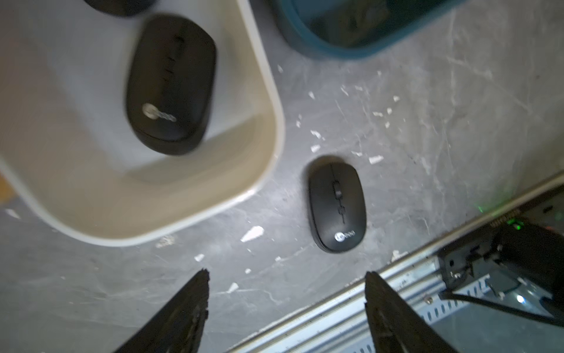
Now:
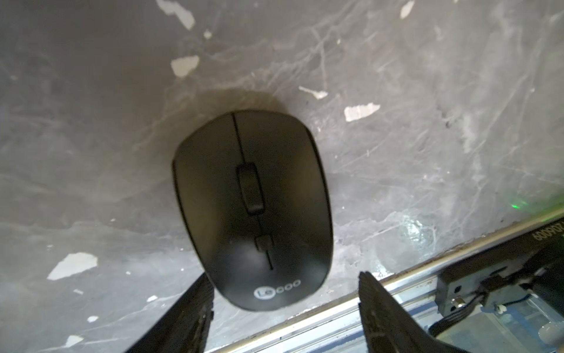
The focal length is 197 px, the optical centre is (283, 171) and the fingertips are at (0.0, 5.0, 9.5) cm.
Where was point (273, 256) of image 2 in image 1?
[344, 216]
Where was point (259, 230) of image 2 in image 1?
[339, 205]
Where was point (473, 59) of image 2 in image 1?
[417, 137]
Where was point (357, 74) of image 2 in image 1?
[372, 146]
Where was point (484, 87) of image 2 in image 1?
[426, 146]
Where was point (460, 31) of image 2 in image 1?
[409, 128]
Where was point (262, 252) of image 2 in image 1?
[340, 214]
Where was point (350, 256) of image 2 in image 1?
[379, 236]
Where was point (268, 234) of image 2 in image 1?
[342, 207]
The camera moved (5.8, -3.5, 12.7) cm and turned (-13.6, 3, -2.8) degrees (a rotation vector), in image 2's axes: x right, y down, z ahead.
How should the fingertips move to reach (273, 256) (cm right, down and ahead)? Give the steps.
In image 1: (344, 216)
Lens distortion: small
Corrected for the turn = (344, 216) rotated by (13.6, -3, 2.8) degrees = (330, 171)
Disparity in y = 171 − 256 = -85 px
Pixels from centre = 171 − 171 = 0 px
Depth = (focal length × move down − pixels from centre × move ahead) / disparity = (197 × (-3.5) − 0 × 12.7) / (-85) = (-689.5 − 0) / (-85) = -689.5 / (-85) = 8.1 cm
Right of the camera ≈ -0.4 cm
Down from the camera ≈ 3.3 cm
From the fingertips = (right, down, depth) − fingertips = (-0.4, 3.3, 8.1) − (0.0, 5.0, 9.5) = (-0.4, -1.7, -1.4) cm
Between the fingers? no
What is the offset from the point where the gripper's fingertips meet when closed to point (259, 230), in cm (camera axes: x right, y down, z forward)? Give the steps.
In image 1: (339, 205)
Lens distortion: small
Corrected for the turn = (339, 205) rotated by (13.6, -3, 2.8) degrees = (327, 160)
Disparity in y = 160 − 230 = -70 px
Pixels from centre = 160 − 171 = -11 px
Depth = (focal length × move down − pixels from centre × move ahead) / disparity = (197 × (-3.5) − (-11) × 12.7) / (-70) = (-689.5 − (-139.7)) / (-70) = -549.8 / (-70) = 7.9 cm
Right of the camera ≈ -1.0 cm
Down from the camera ≈ 2.2 cm
From the fingertips = (right, down, depth) − fingertips = (-1.0, 2.2, 7.9) − (0.0, 5.0, 9.5) = (-1.0, -2.8, -1.6) cm
Between the fingers? no
